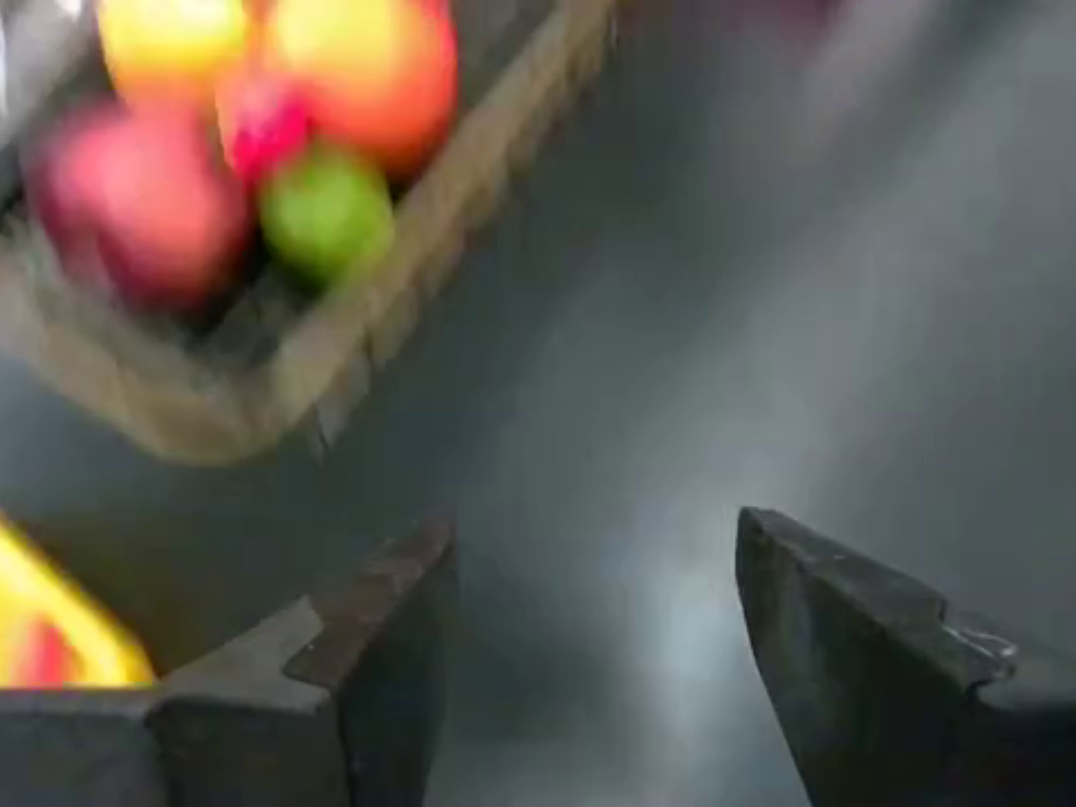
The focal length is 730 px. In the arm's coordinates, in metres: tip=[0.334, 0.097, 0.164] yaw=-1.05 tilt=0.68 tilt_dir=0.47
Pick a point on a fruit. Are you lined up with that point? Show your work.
Fruit: pixel (137, 198)
Going straight down, the gripper lands at: (548, 609)
Error right in the picture ≈ -0.137 m
Error up in the picture ≈ 0.125 m
Picture right, in the arm's axes = (cos(yaw), sin(yaw)) = (cos(-1.05), sin(-1.05)) = (0.498, -0.867)
Picture up, in the arm's axes = (-sin(yaw), cos(yaw)) = (0.867, 0.498)
Move = error right · picture right + error up · picture up = -0.137 · (0.498, -0.867) + 0.125 · (0.867, 0.498) = (0.040, 0.181) m
Target = tip + move = (0.334, 0.097) + (0.040, 0.181) = (0.374, 0.278) m
Distance to move = √(0.040² + 0.181²) = 0.185 m
Lined up (within 0.02 m)? 0.185 ≥ 0.02, so no
